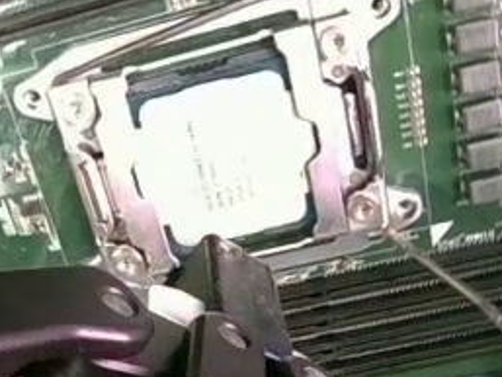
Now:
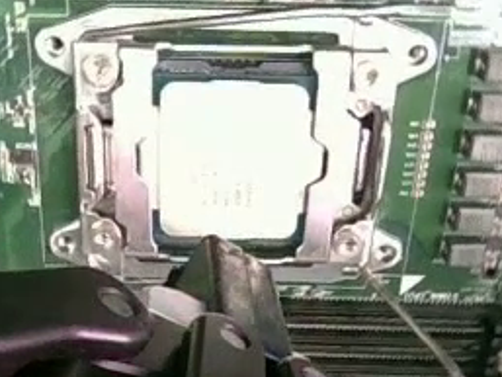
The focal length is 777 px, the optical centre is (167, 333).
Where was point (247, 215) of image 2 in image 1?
[254, 208]
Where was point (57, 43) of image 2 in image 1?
[34, 95]
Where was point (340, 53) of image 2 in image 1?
[301, 28]
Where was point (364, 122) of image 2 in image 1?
[345, 87]
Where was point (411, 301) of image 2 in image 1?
[446, 250]
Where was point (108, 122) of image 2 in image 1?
[99, 155]
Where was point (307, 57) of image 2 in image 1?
[270, 41]
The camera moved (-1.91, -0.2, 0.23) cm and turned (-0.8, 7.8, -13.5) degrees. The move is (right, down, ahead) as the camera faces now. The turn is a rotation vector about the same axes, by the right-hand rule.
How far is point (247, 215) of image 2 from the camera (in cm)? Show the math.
Match in image 1: (254, 208)
Lens distortion: small
Corrected for the turn = (254, 208) rotated by (0.8, -7.8, 13.5) degrees = (177, 209)
Parallax in x = 177 - 247 = -70 px
Pixels from centre = 177 - 167 = 10 px
Depth = (focal length * move right - pixels from centre * move ahead) / parallax = (777 * (-1.91) - 10 * 0.23) / (-70) = (-1484.07 - 2.3) / (-70) = -1486.37 / (-70) = 21.2 cm
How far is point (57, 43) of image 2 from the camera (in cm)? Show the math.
Match in image 1: (34, 95)
Lens distortion: small
Corrected for the turn = (34, 95) rotated by (0.8, -7.8, 13.5) degrees = (-14, 38)
Parallax in x = -14 - 57 = -71 px
Pixels from centre = -14 - 167 = -181 px
Depth = (focal length * move right - pixels from centre * move ahead) / parallax = (777 * (-1.91) - (-181) * 0.23) / (-71) = (-1484.07 - (-41.63)) / (-71) = -1442.44 / (-71) = 20.3 cm
